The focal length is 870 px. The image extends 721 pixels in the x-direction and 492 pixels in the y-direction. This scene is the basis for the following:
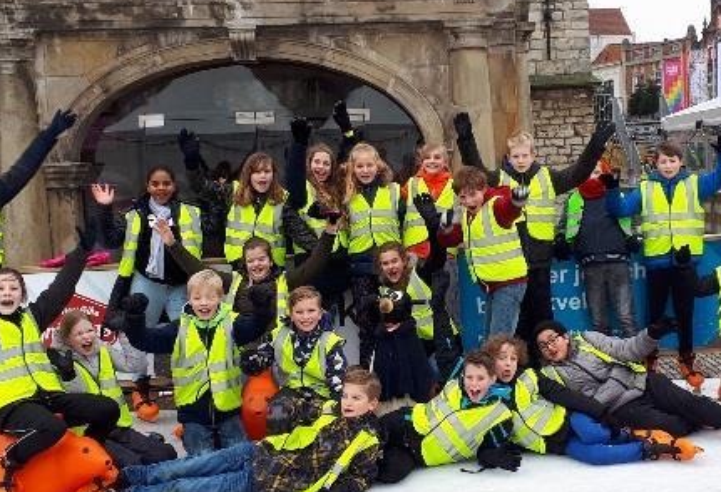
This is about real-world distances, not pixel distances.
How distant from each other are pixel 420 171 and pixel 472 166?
567 mm

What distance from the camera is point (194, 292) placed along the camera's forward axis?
484 cm

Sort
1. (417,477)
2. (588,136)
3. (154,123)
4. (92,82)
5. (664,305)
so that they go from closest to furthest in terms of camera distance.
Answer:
(417,477) → (664,305) → (92,82) → (154,123) → (588,136)

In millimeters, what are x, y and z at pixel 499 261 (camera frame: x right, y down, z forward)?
(879, 100, 5516)

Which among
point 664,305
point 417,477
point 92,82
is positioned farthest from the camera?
point 92,82

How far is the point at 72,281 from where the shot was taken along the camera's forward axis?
461 centimetres

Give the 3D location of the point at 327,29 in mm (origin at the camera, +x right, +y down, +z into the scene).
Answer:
(-355, -2300, 9192)

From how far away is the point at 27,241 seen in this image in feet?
29.8

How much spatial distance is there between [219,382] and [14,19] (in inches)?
220

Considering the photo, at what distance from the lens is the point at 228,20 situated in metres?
8.96

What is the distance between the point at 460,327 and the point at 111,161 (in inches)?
233

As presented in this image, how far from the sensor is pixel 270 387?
498 centimetres

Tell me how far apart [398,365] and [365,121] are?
5949 millimetres

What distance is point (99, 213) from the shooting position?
215 inches

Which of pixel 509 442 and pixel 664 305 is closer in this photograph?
pixel 509 442

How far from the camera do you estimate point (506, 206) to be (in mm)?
5130

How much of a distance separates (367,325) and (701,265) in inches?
110

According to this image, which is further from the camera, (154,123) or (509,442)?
(154,123)

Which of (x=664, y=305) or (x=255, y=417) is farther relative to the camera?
(x=664, y=305)

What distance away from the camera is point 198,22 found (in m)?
8.95

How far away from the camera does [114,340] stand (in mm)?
6436

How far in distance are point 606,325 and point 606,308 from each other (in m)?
0.14

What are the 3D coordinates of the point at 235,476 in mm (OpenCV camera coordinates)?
(-627, 1149, 4402)
